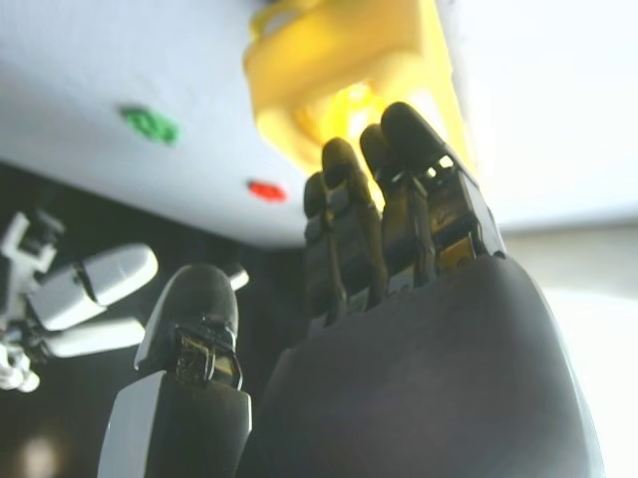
What is the depth value of the point at column 455, row 52? Answer: 185 mm
What's the distance from my viewpoint to the point at column 112, row 31? Answer: 195 mm
Which is farther from the spot the photo was taken from, the point at column 166, row 62 or the point at column 611, row 433? Answer: the point at column 611, row 433
